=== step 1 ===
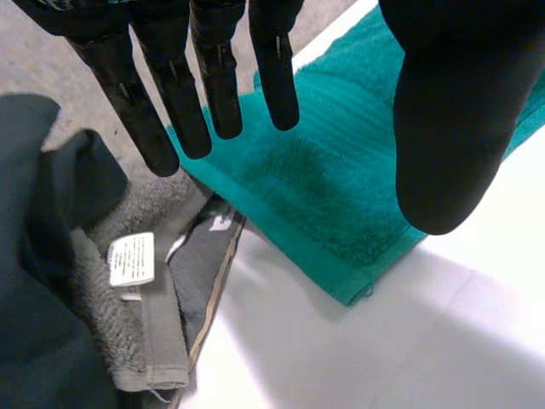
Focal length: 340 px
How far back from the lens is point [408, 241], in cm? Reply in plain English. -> Point [408, 241] is at a depth of 14 centimetres.
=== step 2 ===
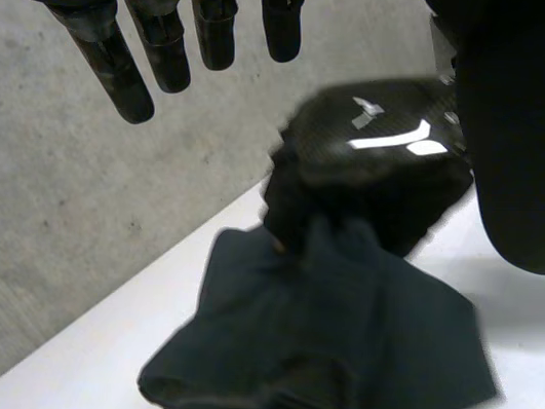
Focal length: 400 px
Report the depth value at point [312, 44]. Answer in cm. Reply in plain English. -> The estimated depth of point [312, 44] from the camera is 108 centimetres.
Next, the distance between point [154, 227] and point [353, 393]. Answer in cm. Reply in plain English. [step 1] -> The estimated distance from point [353, 393] to point [154, 227] is 17 centimetres.
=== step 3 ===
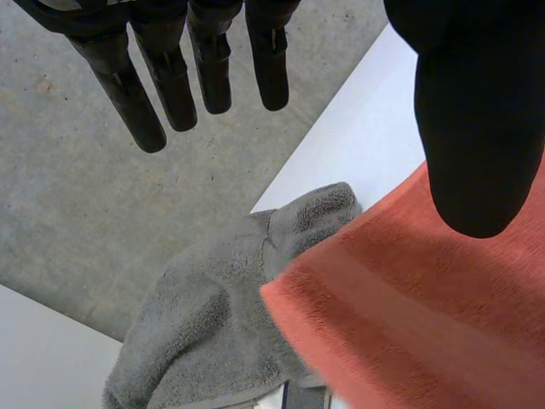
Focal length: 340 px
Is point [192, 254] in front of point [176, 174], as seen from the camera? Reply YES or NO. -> YES
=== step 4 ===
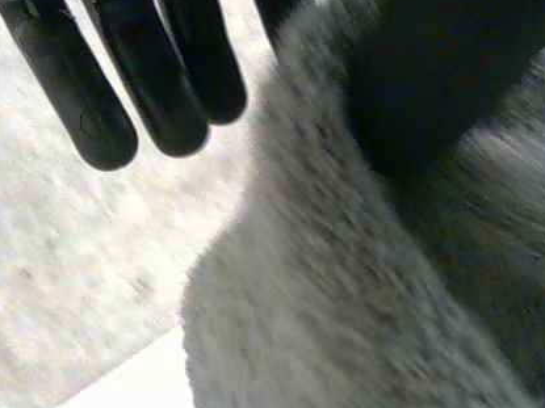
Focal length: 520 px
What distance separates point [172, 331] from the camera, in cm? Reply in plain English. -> The camera's distance to point [172, 331] comes out to 65 centimetres.
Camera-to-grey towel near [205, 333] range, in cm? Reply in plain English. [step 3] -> The camera sees the grey towel near [205, 333] at a depth of 31 centimetres.
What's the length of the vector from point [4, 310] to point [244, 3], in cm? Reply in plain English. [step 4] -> The distance separating point [4, 310] and point [244, 3] is roughly 55 centimetres.
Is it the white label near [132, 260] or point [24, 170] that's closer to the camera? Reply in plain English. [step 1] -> Comparing how far the white label near [132, 260] and point [24, 170] are from the camera, the nearer is point [24, 170].
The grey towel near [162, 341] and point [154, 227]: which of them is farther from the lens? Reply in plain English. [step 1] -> Of the grey towel near [162, 341] and point [154, 227], the one with the larger depth is point [154, 227].
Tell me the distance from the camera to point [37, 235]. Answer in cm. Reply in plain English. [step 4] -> The image puts point [37, 235] at a depth of 58 centimetres.
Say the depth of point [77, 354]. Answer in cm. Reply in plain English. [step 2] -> Seen from the camera, point [77, 354] lies at a depth of 54 centimetres.
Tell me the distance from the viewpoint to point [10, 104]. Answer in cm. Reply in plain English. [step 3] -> The camera's distance to point [10, 104] comes out to 53 centimetres.
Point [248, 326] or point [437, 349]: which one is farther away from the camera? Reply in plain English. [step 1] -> Between point [248, 326] and point [437, 349], the one lying at greater depth is point [248, 326].
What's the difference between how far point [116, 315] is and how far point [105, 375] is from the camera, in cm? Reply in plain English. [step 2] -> The depth of point [116, 315] exceeds that of point [105, 375] by 15 centimetres.
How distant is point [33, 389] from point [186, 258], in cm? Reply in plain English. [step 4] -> Going straight from point [186, 258] to point [33, 389] covers 23 centimetres.
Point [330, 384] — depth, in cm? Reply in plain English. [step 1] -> The distance from the camera to point [330, 384] is 12 centimetres.
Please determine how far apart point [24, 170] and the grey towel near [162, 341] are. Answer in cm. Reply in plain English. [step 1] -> The grey towel near [162, 341] lies at a distance from point [24, 170] of about 10 centimetres.
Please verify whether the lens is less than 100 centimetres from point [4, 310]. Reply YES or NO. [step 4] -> YES
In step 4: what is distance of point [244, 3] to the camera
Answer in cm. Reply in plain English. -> Point [244, 3] appears at a camera distance of 79 centimetres.
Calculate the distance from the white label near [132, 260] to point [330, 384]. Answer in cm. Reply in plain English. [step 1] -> Measured in 3D, the distance from the white label near [132, 260] to point [330, 384] is 13 centimetres.
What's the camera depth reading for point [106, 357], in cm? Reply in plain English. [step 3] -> From the look of it, point [106, 357] is 58 centimetres from the camera.
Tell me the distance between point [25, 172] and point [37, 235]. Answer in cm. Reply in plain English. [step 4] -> Taking depth into account, point [25, 172] and point [37, 235] are 7 centimetres apart.
